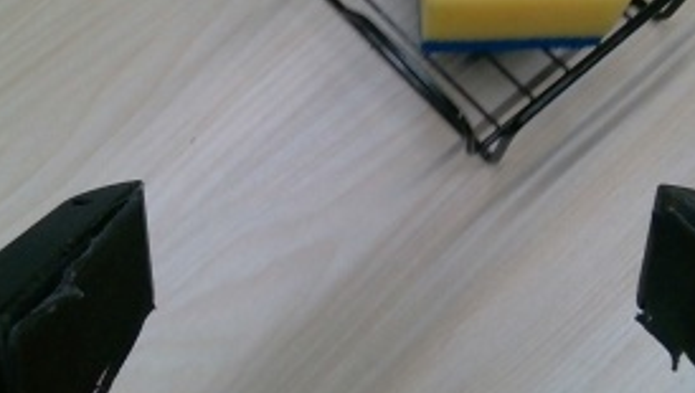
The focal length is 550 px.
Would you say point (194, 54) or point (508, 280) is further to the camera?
point (194, 54)

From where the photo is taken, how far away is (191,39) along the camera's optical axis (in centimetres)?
26.7

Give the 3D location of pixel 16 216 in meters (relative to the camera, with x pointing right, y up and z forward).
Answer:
(-0.148, -0.009, 0.245)

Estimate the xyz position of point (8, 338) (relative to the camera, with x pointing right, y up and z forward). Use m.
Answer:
(-0.037, -0.015, 0.060)

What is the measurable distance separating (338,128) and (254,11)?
0.077 meters

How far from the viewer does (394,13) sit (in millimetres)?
263

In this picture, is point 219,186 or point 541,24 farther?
point 219,186

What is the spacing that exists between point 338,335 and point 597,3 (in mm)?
154

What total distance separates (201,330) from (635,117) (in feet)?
0.673

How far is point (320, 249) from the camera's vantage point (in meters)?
0.231

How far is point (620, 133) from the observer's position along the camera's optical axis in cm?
23.7

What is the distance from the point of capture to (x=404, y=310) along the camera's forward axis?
22.2 centimetres

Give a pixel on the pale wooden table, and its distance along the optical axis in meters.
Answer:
(62, 64), 0.268 meters

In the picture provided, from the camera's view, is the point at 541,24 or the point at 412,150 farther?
the point at 412,150

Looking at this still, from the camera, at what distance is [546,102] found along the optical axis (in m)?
0.205

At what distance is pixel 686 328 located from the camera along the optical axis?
82 millimetres

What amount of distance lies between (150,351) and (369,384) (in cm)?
8.9

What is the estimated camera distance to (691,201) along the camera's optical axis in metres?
0.083
